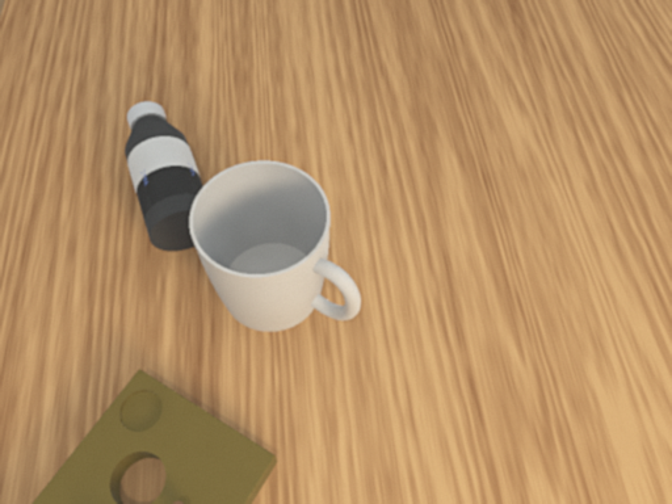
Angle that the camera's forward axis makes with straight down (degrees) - 30 deg
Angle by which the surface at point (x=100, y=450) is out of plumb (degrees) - 90 deg
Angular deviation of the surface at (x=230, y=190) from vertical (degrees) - 1 deg
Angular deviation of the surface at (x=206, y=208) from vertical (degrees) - 1 deg
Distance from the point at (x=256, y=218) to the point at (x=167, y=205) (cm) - 6.3 cm
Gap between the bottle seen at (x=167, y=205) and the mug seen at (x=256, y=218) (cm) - 1.9 cm
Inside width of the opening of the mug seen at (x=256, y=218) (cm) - 8.1 cm
